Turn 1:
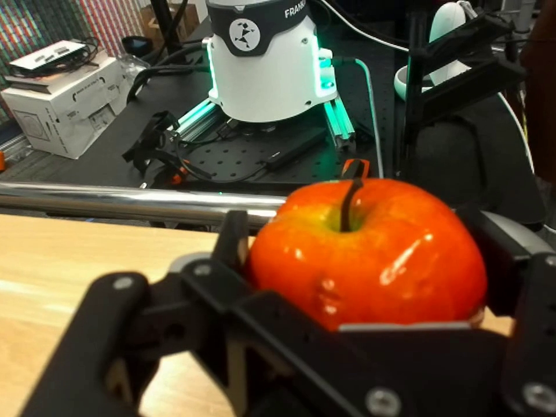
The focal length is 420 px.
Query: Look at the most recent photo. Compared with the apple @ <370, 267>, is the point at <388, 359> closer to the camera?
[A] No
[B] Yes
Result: B
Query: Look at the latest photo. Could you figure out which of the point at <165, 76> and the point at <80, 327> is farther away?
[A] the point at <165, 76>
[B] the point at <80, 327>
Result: A
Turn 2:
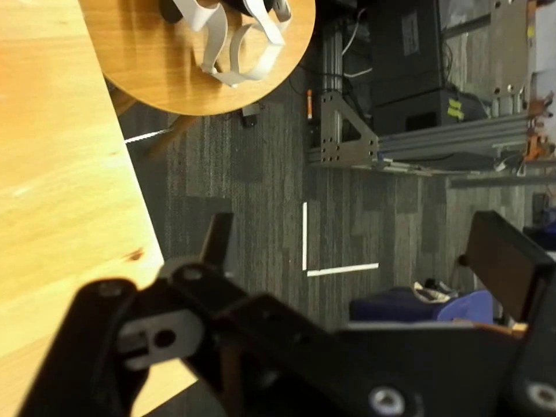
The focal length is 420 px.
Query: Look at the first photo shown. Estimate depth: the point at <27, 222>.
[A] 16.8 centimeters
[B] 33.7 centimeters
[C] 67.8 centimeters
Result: B
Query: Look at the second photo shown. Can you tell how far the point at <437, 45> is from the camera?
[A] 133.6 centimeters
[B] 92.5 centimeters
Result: A
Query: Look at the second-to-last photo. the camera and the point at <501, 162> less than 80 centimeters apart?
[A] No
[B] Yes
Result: B
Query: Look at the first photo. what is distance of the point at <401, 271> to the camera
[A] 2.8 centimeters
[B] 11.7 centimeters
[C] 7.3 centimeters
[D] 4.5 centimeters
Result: B
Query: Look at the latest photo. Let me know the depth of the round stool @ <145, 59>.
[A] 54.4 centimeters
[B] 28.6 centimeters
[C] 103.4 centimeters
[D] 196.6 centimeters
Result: A
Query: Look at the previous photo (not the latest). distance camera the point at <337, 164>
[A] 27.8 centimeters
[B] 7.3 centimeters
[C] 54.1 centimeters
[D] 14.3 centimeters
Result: C
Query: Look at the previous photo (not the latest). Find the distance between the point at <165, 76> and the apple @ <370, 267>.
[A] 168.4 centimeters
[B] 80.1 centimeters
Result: B
